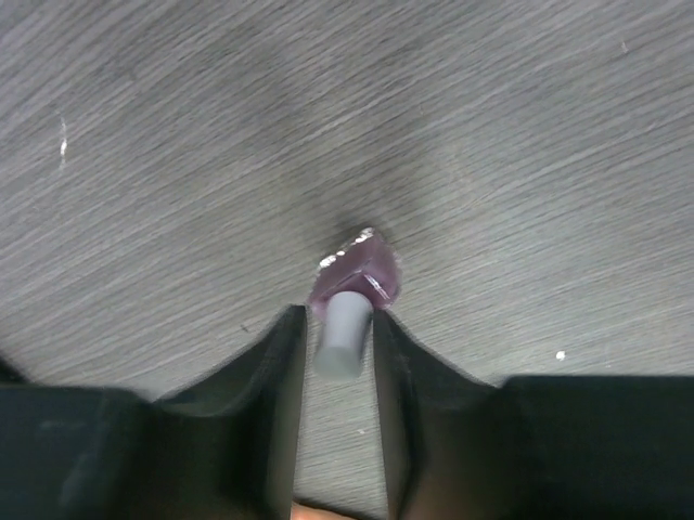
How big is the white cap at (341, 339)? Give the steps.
True size ≈ 3.1 cm
Opposite edges: (334, 380), (351, 291)
Apparent size = √((351 − 334)² + (380 − 291)²) = 91 px
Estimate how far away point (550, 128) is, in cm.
15.2
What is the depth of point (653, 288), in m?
0.178
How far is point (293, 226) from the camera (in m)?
0.182
